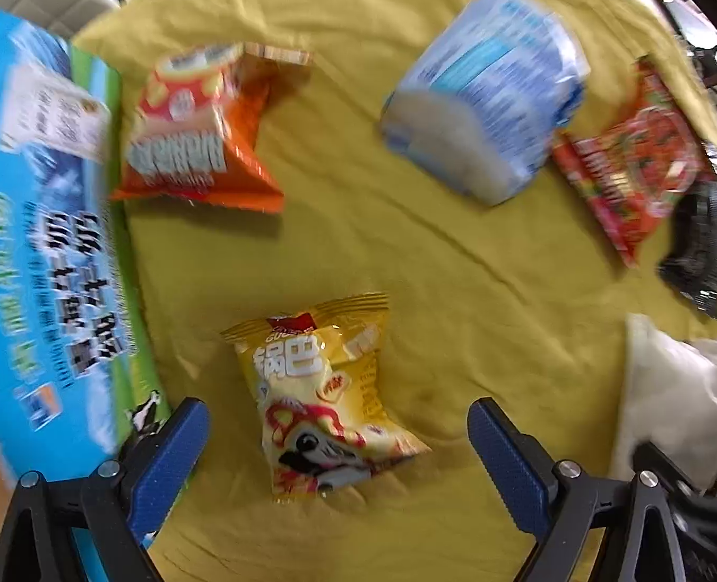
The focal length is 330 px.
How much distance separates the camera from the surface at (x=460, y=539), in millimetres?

roughly 168 mm

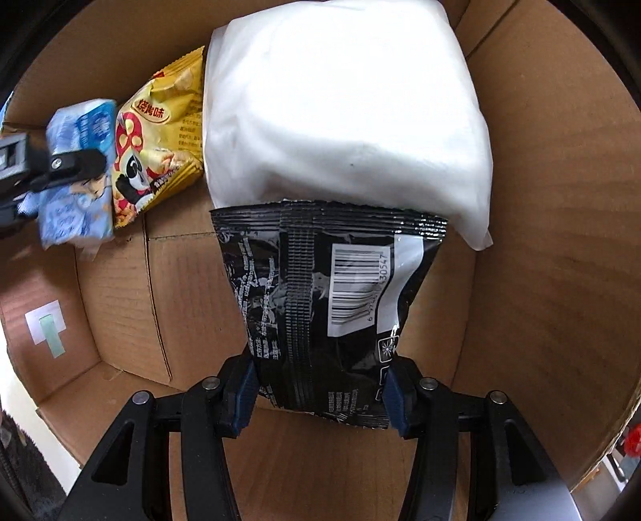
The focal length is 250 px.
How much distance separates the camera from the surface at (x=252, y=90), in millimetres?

roughly 46 mm

